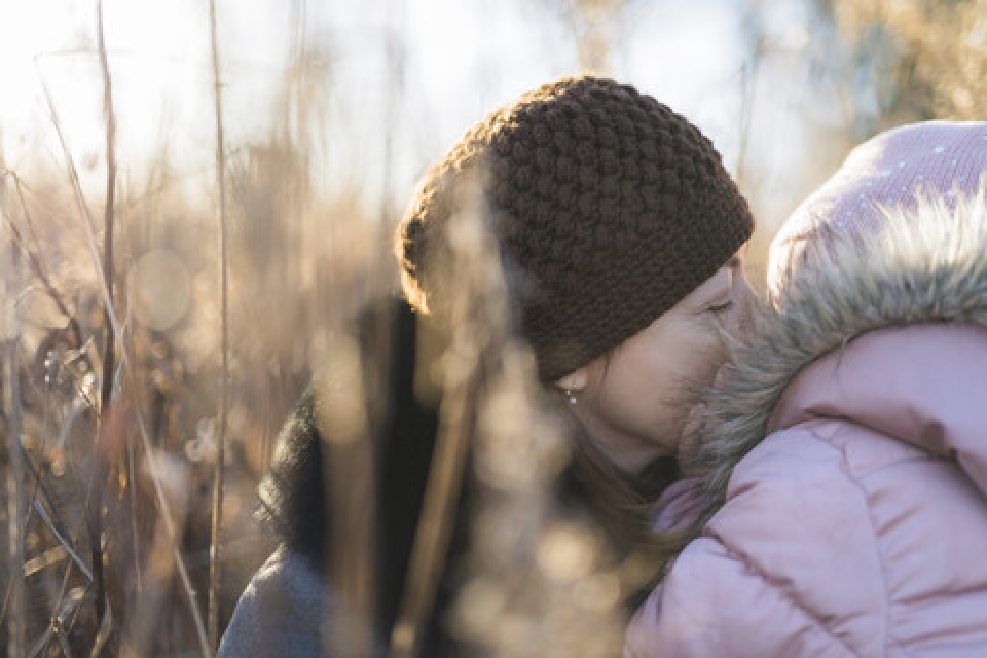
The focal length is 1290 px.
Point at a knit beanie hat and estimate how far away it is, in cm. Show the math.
Location: (585, 216)
Endpoints: (399, 229), (745, 204)
Size in the image = √((745 - 399)² + (229 - 204)²) = 347 px
True size ≈ 25.0 cm
Depth = focal length × true size / size in the image = 1290 × 25.0 / 347 = 92.9 cm
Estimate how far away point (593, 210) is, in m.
0.916
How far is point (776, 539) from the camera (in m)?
0.800
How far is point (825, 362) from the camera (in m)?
0.844
